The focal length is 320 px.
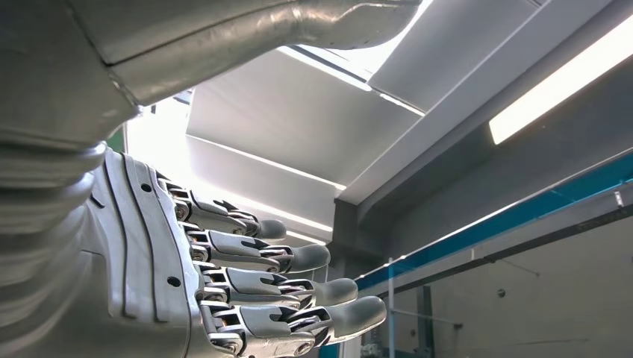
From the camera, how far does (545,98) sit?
1689 mm
